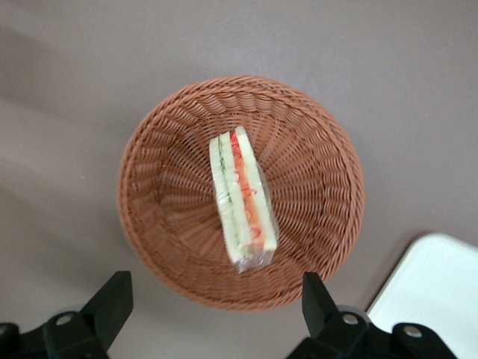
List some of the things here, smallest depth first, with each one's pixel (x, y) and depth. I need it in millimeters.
wrapped sandwich: [250, 232], 278 mm
brown wicker basket: [168, 212], 396 mm
white tray: [434, 285], 414 mm

